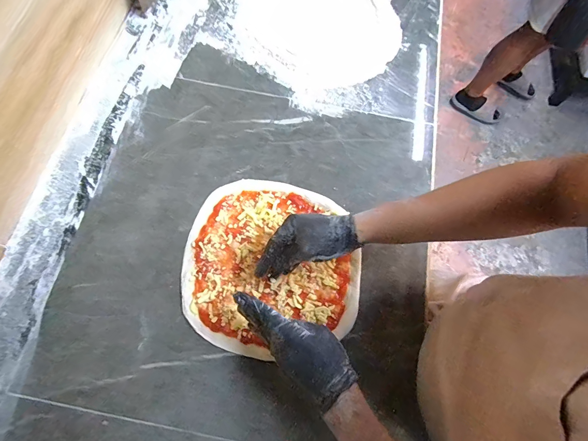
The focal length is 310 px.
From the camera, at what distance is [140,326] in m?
0.49

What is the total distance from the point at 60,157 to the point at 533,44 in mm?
2084

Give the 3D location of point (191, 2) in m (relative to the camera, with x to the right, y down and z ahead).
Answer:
(-0.233, -0.497, 0.712)

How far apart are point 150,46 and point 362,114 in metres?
0.47

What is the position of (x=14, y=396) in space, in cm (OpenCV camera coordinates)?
(-40.5, 25.6, 45.3)

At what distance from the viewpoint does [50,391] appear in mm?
457

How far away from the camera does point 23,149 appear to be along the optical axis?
20.29 inches

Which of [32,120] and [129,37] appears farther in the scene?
[129,37]

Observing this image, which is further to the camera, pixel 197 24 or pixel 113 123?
pixel 197 24

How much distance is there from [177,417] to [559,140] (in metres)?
2.17

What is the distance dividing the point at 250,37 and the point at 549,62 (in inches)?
70.56

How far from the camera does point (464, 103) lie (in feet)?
5.70

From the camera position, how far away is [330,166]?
59.5cm

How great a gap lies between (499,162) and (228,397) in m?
1.67

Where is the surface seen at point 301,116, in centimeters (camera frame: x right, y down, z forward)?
(1.5, -20.8, 62.2)

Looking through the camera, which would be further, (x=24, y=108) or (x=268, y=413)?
(x=24, y=108)

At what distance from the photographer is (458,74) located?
1.87m

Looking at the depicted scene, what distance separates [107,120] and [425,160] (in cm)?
62.1

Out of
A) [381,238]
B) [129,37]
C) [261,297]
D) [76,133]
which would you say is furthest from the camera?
[129,37]

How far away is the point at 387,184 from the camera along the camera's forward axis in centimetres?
58.8

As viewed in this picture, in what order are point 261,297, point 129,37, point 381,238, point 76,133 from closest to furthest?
point 381,238
point 261,297
point 76,133
point 129,37

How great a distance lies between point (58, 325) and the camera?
19.00 inches

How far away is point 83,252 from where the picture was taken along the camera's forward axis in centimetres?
52.4
